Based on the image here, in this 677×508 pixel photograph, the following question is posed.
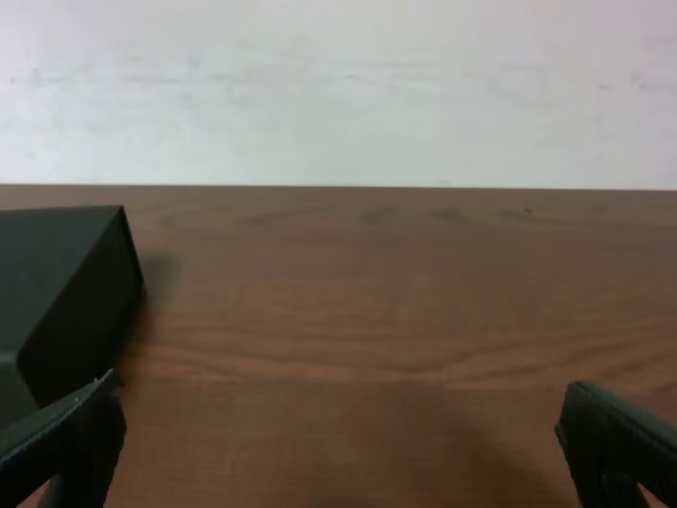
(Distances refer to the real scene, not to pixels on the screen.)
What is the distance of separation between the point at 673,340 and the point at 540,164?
0.29 m

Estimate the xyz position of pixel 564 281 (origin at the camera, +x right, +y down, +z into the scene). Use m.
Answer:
(0.210, 0.025, 0.424)

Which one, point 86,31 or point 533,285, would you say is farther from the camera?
point 86,31

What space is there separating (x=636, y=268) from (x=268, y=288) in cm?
35.4

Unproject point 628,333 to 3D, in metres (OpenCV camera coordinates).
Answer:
(0.230, 0.063, 0.362)

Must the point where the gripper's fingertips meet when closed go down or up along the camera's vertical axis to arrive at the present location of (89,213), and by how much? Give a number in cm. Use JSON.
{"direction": "up", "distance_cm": 6.7}

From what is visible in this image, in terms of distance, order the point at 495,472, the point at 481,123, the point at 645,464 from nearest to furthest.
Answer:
the point at 645,464 < the point at 495,472 < the point at 481,123

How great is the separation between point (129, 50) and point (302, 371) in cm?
45.2

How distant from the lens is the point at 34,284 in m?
0.28

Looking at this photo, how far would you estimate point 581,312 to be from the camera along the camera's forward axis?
1.263 feet

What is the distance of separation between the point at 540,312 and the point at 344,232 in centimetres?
21.8

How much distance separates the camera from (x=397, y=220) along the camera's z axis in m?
0.53

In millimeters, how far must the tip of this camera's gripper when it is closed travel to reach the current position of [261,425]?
217

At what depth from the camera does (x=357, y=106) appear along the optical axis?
56.0 centimetres

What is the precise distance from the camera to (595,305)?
0.39 m

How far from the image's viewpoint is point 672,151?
56.9 cm

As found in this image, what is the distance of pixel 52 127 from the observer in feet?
1.97

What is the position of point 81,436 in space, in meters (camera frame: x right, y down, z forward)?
(-0.046, 0.032, 0.081)

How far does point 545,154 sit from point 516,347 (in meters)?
0.33

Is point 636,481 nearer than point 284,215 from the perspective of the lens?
Yes

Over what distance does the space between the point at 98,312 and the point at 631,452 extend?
338 mm

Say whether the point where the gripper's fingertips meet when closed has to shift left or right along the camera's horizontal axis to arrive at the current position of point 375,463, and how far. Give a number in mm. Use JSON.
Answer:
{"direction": "right", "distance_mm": 23}

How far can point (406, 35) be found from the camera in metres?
0.52

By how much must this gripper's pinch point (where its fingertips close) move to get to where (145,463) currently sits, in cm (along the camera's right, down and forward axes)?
(-11.4, 9.0, 17.5)

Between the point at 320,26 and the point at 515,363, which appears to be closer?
the point at 515,363

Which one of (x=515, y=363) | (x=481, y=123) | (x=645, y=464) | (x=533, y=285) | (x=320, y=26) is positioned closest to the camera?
(x=645, y=464)

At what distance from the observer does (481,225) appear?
20.54 inches
